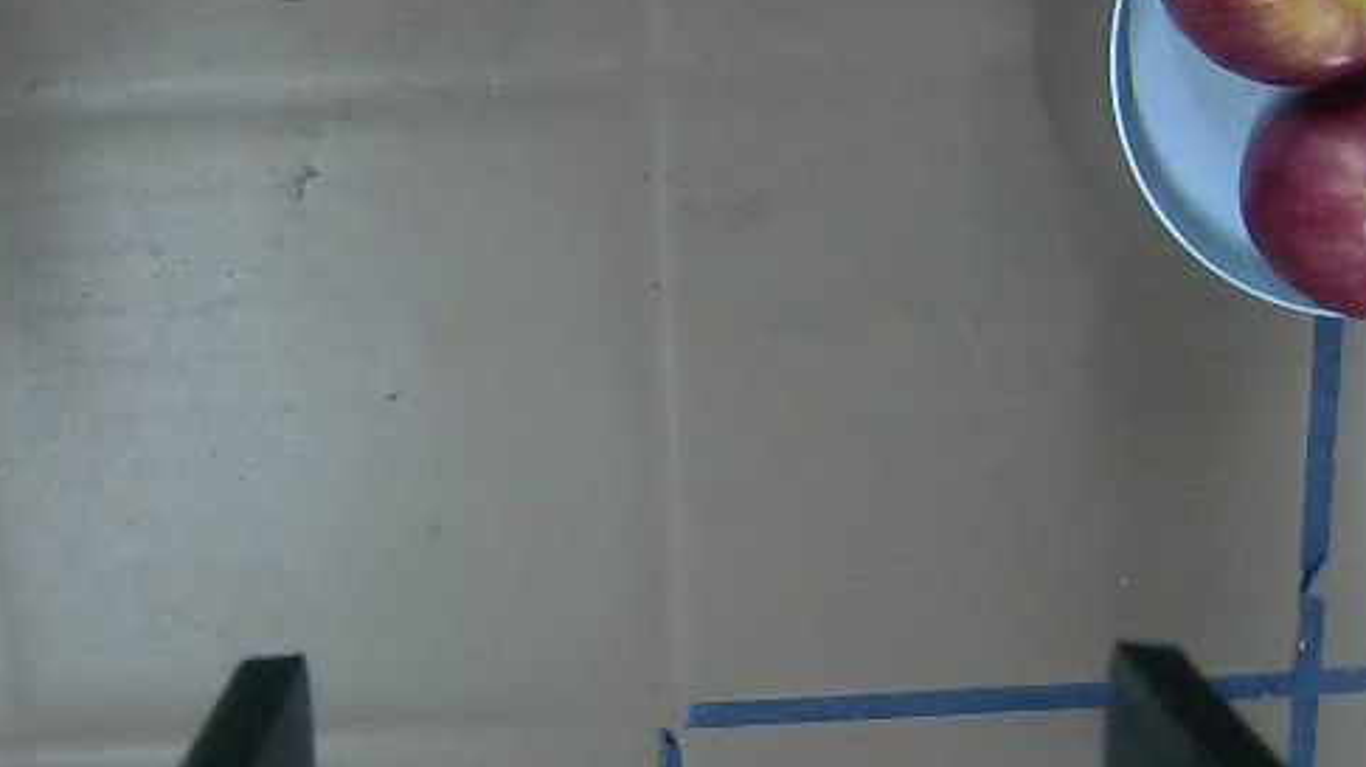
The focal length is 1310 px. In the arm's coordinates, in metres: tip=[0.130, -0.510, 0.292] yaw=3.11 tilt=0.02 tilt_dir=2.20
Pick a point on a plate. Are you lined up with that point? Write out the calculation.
Plate: at (1190, 113)
Going straight down, the gripper lands at: (636, 282)
Offset right in the picture ≈ 0.184 m
Offset up in the picture ≈ 0.054 m
Picture right, in the arm's axes = (cos(yaw), sin(yaw)) = (cos(3.11), sin(3.11)) = (-1.000, 0.032)
Picture up, in the arm's axes = (-sin(yaw), cos(yaw)) = (-0.032, -1.000)
Move = offset right * picture right + offset up * picture up = 0.184 * (-1.000, 0.032) + 0.054 * (-0.032, -1.000) = (-0.186, -0.048) m
Target = tip + move = (0.130, -0.510) + (-0.186, -0.048) = (-0.056, -0.558) m
Distance to move = sqrt((-0.186)^2 + (-0.048)^2) = 0.192 m
Lined up (within 0.02 m)? 0.192 >= 0.02, so no
